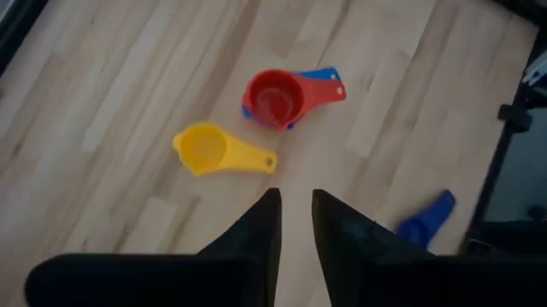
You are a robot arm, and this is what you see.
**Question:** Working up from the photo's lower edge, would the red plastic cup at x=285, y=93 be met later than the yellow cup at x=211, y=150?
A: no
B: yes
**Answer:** B

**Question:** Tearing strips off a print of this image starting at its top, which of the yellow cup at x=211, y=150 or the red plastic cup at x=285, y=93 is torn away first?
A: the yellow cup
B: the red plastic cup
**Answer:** B

